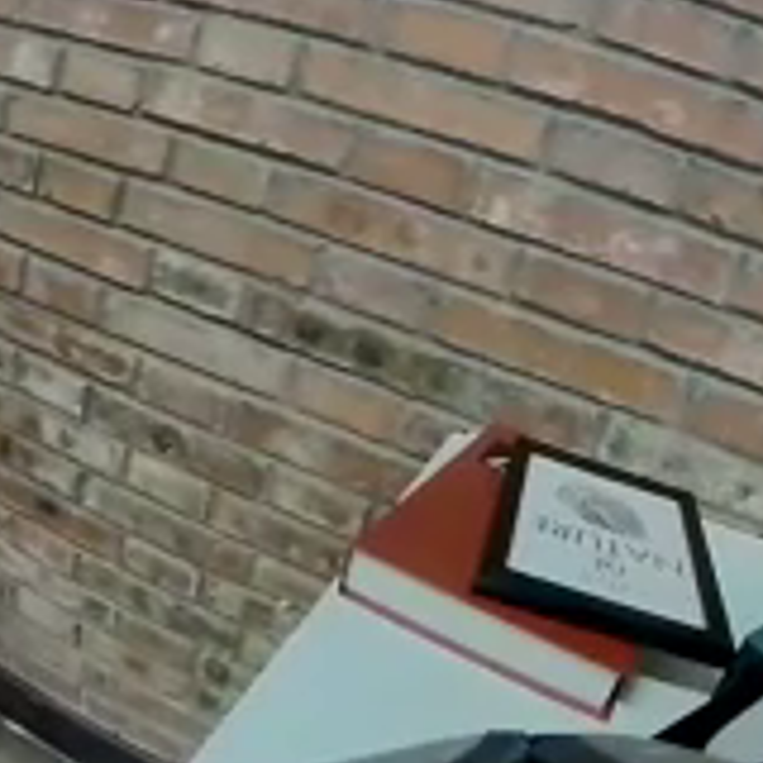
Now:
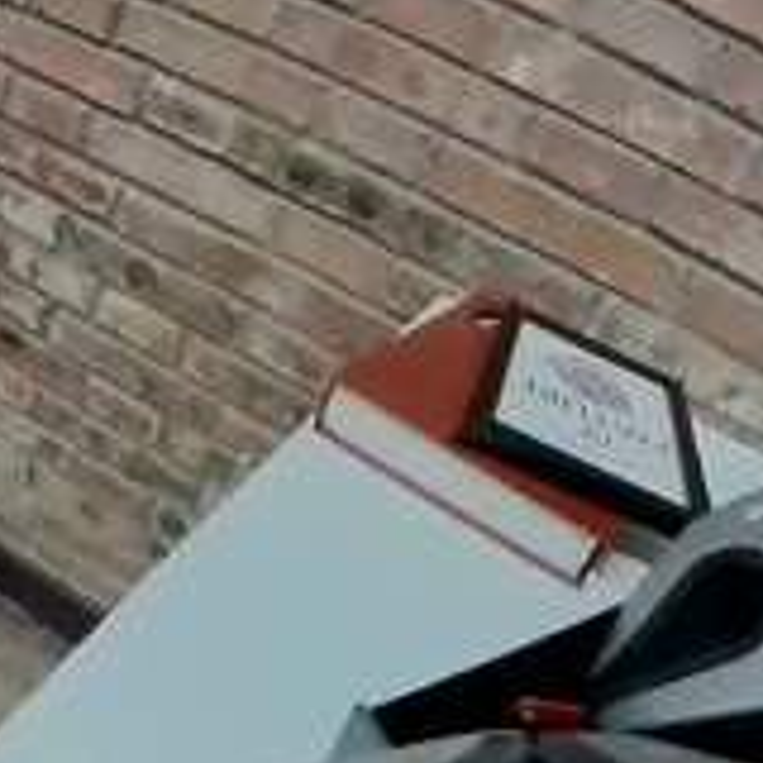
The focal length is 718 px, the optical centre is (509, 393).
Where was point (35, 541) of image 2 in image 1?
[87, 697]
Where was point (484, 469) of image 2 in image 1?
[503, 618]
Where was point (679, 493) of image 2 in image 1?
[698, 616]
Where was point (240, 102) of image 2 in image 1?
[244, 269]
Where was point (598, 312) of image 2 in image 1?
[606, 432]
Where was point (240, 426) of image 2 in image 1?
[276, 574]
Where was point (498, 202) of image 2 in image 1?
[498, 338]
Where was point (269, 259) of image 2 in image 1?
[287, 414]
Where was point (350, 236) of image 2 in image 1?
[361, 384]
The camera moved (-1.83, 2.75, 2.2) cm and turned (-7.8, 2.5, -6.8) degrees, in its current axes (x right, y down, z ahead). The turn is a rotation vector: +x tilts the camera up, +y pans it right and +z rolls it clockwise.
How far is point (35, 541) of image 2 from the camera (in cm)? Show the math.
Same point in image 1: (87, 697)
Lens distortion: too large to triangulate
Depth by eye ~ 92.6 cm
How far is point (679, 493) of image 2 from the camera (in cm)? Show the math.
Same point in image 1: (698, 616)
Lens distortion: too large to triangulate
Depth by eye ~ 40.6 cm
